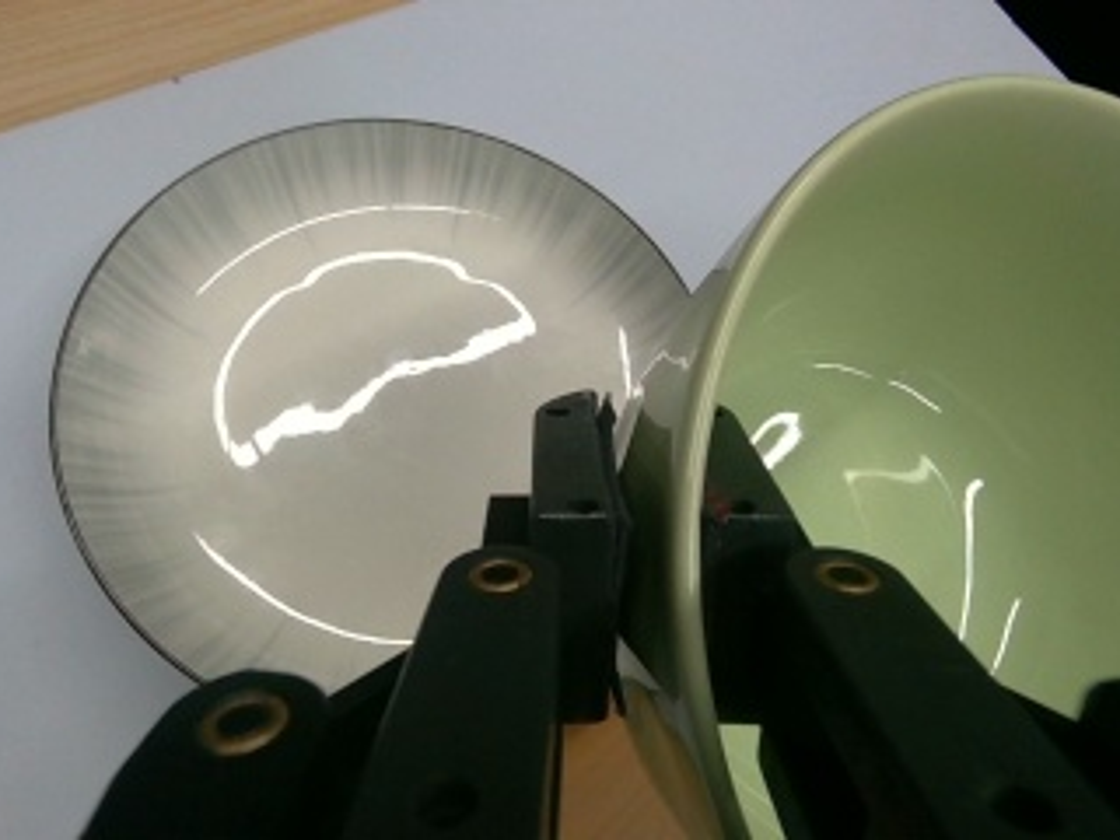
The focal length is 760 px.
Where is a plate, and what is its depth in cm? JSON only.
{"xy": [376, 285], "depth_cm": 23.9}
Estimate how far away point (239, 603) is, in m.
0.195
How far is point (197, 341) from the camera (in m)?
0.215
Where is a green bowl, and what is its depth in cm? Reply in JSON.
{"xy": [988, 334], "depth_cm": 16.2}
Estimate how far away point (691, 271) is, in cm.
28.1
